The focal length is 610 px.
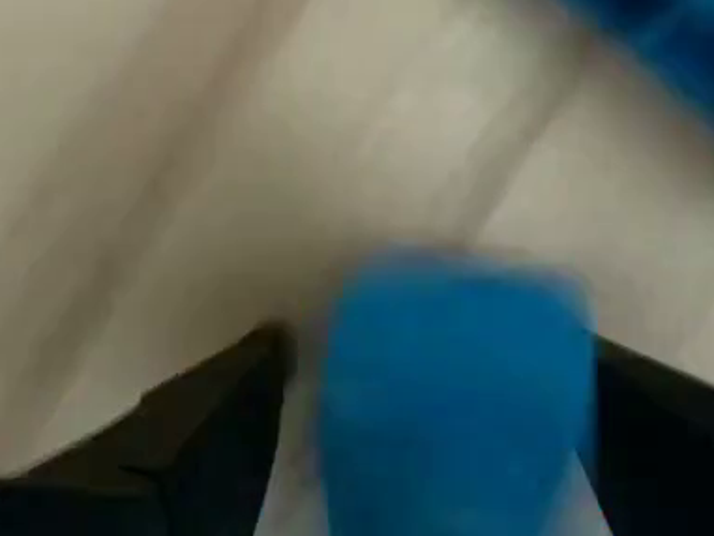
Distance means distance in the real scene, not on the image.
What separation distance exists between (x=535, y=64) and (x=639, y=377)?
0.059 meters

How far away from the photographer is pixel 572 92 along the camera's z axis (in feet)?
0.357

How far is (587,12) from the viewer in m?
0.102

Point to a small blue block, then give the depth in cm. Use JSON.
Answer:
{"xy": [452, 400], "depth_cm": 9.0}

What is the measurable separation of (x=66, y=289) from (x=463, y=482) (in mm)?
75

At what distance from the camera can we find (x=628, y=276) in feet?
0.376

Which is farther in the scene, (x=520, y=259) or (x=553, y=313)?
(x=520, y=259)

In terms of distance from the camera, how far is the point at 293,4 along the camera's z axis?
0.103 metres

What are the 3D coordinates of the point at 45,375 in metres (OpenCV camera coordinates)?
(-0.056, 0.019, 0.108)

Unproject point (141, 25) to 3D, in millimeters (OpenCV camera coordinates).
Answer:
(-37, -42, 102)

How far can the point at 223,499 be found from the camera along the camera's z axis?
0.247 ft

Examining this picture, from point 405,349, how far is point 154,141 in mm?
56

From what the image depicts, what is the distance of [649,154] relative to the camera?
112 millimetres

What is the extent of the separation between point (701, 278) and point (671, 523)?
0.198 feet

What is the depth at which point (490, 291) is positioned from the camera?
92 millimetres

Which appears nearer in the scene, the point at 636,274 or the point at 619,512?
the point at 619,512

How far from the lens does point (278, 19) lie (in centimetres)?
10.3
